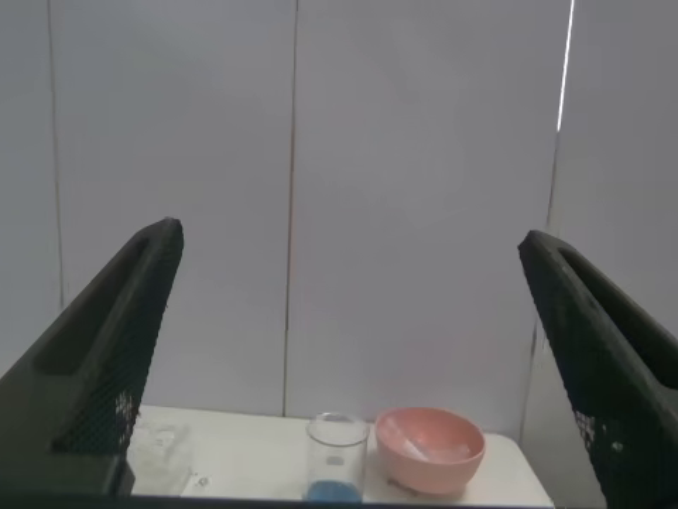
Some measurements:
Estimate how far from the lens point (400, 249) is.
~29.0 in.
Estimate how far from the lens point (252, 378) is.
~30.8 in.
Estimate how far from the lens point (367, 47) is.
~27.2 in.
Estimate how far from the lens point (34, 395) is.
~2.7 in.
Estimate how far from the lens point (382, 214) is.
~28.7 in.
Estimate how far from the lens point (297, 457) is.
~26.6 in.
